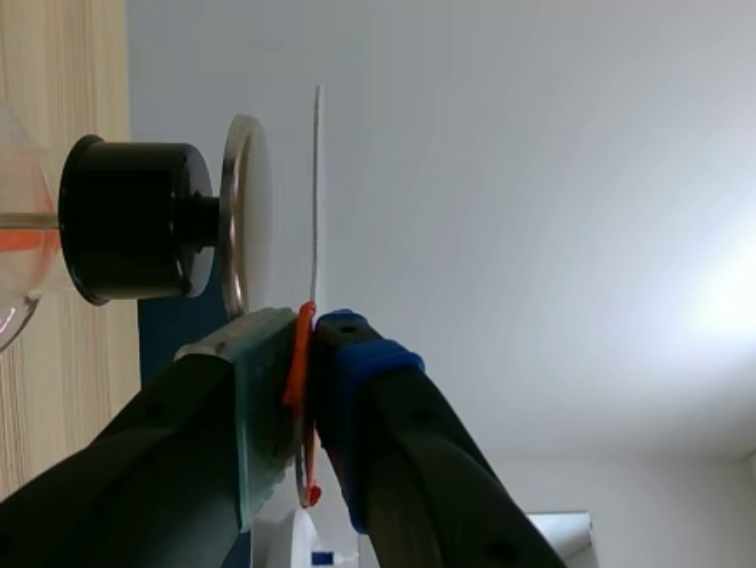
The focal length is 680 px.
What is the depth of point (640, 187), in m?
1.40
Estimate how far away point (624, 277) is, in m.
1.68
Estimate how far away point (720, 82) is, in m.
1.16
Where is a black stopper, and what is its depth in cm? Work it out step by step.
Location: (140, 211)
Edges: (138, 143), (138, 297)
Apparent size = 297 − 143 = 154 px
Actual size ≈ 3.5 cm
Depth = focal length × actual size ÷ apparent size = 680 × 3.5 ÷ 154 = 15.5 cm
